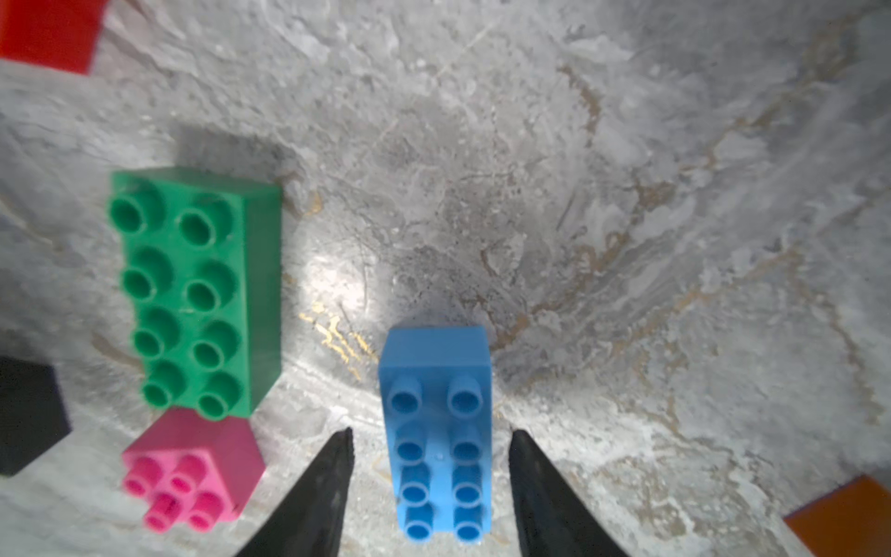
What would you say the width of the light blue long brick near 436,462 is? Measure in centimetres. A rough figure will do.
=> Around 3 centimetres across.
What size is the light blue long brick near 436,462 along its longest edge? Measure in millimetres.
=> Estimated 60 millimetres.
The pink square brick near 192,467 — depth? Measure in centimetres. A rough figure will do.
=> The camera is 10 centimetres from the pink square brick near 192,467.
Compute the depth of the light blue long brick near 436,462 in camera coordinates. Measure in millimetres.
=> Roughly 91 millimetres.
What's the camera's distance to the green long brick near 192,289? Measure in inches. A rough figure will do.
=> Around 3 inches.
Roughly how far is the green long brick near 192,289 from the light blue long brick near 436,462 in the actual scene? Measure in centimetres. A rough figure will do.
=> About 8 centimetres, straight-line.
